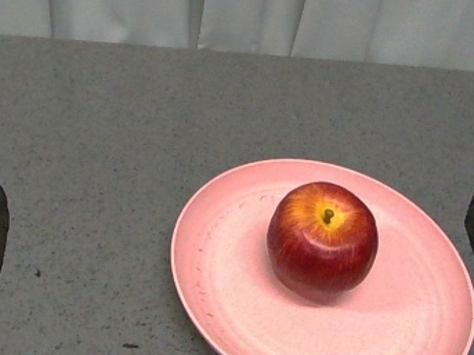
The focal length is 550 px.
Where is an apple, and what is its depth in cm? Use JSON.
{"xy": [322, 236], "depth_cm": 38.0}
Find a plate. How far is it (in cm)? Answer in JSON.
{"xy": [377, 350], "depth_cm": 38.2}
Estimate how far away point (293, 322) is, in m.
0.40
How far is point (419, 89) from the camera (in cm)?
69.6
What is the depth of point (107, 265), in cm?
43.6
